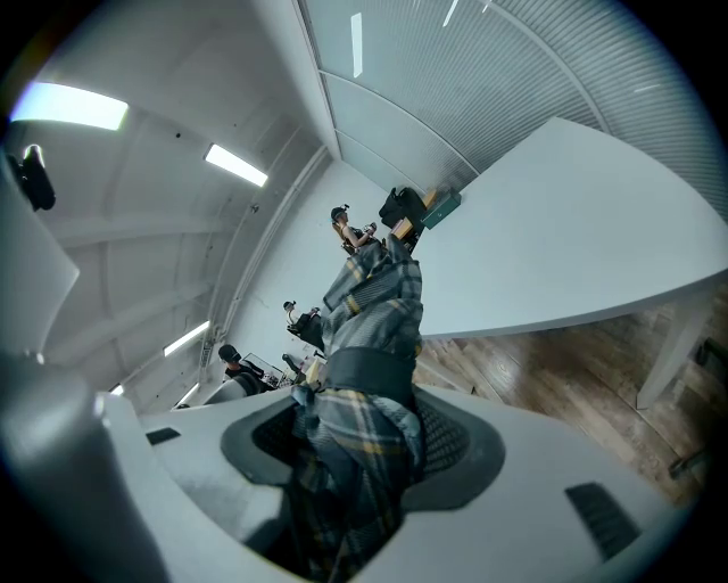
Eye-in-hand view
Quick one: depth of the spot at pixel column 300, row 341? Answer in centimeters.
I'd estimate 390.9 centimeters.
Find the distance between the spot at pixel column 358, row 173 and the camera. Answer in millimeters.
Roughly 2979 millimeters.
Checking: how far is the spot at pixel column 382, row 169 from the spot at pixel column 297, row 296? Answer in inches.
I'd say 116.1 inches.
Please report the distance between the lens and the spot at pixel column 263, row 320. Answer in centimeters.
It's roughly 379.6 centimeters from the lens.
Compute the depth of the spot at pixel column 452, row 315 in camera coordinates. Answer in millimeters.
The depth is 383 millimeters.
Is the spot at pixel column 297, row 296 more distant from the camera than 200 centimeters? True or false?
True.
